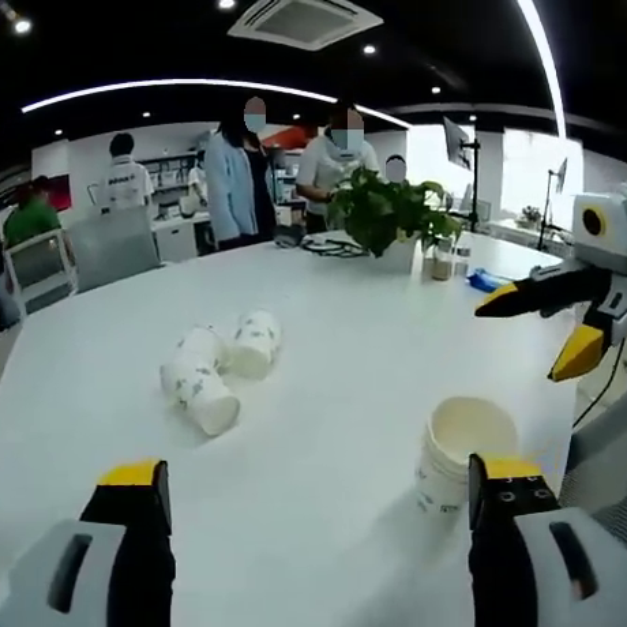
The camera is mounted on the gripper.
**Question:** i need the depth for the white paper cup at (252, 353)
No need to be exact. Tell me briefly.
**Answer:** The white paper cup at (252, 353) lies at roughly 38 cm from the camera.

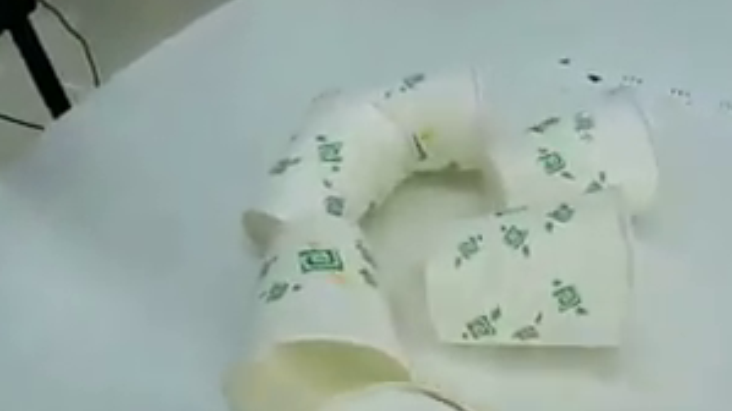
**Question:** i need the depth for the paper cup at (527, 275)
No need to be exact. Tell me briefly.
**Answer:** The paper cup at (527, 275) lies at roughly 20 cm from the camera.

